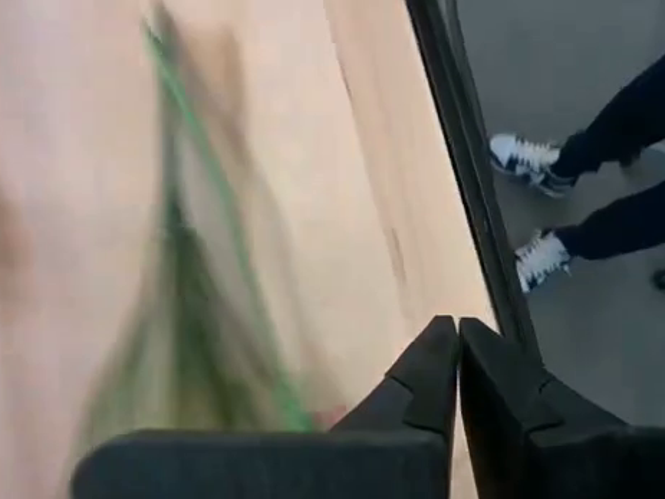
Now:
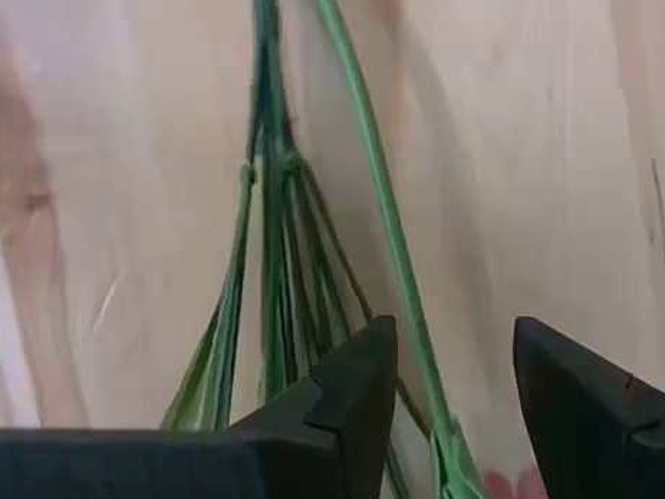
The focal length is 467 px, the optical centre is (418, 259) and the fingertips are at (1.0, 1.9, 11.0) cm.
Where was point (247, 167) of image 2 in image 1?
[162, 235]
